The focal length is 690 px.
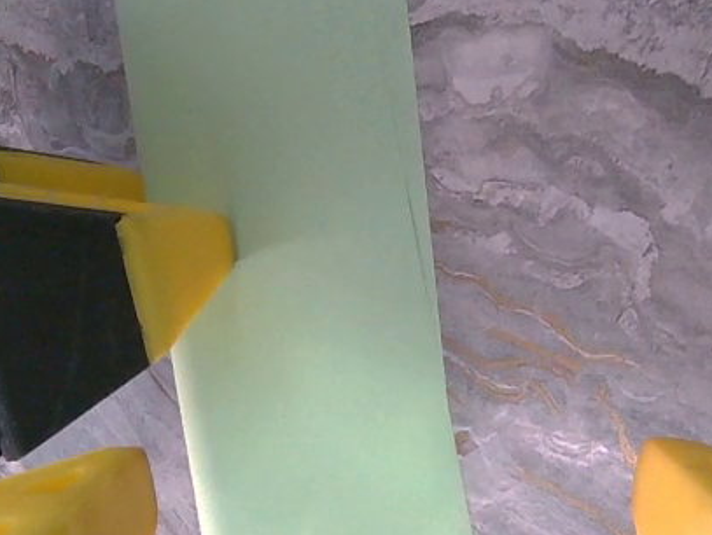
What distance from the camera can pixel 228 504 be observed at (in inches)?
9.13

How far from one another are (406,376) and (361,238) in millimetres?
37

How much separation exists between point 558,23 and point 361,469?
0.126 meters

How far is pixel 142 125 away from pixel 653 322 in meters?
0.176

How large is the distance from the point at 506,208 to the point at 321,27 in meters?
0.071

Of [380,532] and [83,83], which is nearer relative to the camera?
[380,532]

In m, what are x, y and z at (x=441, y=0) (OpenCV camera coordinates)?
(0.019, -0.059, 0.147)

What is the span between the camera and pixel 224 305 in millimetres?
212

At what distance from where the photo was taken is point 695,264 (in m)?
0.120

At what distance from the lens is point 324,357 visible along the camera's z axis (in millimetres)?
192

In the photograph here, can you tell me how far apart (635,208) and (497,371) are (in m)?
0.050

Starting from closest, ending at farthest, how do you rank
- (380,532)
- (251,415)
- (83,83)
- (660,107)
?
(660,107)
(380,532)
(251,415)
(83,83)

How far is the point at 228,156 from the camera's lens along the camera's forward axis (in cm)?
20.4

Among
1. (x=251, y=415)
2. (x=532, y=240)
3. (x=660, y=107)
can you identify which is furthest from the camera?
(x=251, y=415)

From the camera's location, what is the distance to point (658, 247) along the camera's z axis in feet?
0.406

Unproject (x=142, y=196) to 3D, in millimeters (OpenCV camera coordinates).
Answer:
(-71, -24, 229)

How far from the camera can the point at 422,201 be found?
0.530ft

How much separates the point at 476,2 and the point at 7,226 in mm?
107

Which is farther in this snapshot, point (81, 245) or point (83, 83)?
point (83, 83)

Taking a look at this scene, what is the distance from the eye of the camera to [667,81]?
117mm

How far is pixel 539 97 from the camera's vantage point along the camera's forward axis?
135 millimetres

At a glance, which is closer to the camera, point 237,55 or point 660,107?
point 660,107

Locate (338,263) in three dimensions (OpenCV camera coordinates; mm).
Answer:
(-4, -1, 182)
